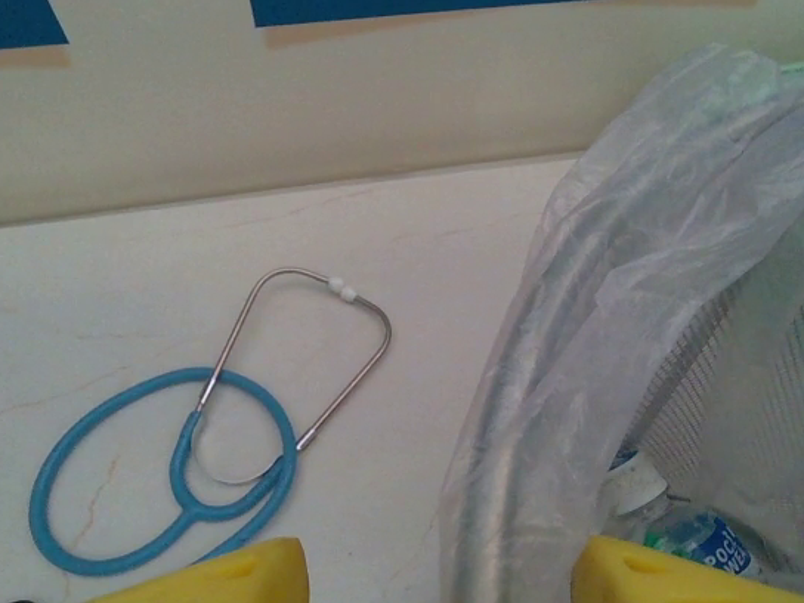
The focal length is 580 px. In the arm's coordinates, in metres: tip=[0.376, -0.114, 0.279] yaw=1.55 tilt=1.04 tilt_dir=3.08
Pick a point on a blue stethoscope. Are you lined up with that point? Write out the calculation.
Blue stethoscope: at (272, 488)
Spot straight below the gripper: (439, 567)
Error right in the image ~ -0.087 m
Error up in the image ~ 0.109 m
Image right, in the arm's axes = (cos(yaw), sin(yaw)) = (cos(1.55), sin(1.55)) = (0.021, 1.000)
Image up, in the arm's axes = (-sin(yaw), cos(yaw)) = (-1.000, 0.021)
Move = error right * image right + error up * image up = -0.087 * (0.021, 1.000) + 0.109 * (-1.000, 0.021) = (-0.111, -0.085) m
Target = tip + move = (0.376, -0.114) + (-0.111, -0.085) = (0.265, -0.199) m
Length of the move = sqrt((-0.111)**2 + (-0.085)**2) = 0.140 m
Lined up (within 0.02 m)? 0.140 >= 0.02, so no
